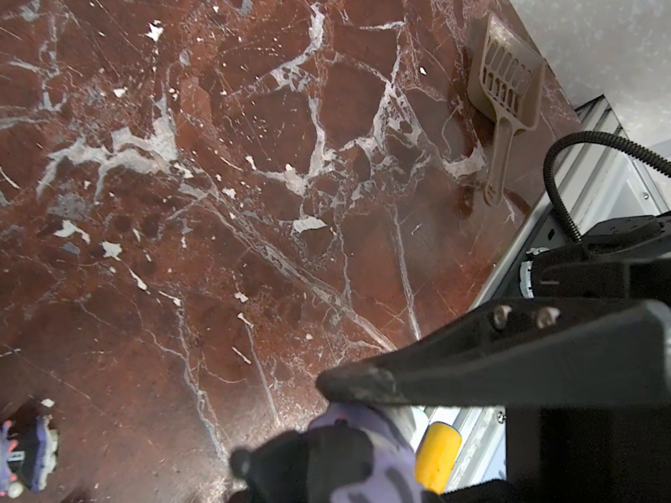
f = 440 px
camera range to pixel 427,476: 12 inches
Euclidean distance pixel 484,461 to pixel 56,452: 12 inches
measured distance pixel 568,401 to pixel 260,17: 13 inches
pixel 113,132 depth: 11 inches
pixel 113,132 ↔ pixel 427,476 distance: 12 inches
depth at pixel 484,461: 14 inches
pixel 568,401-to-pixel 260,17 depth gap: 10 inches
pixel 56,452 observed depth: 8 inches
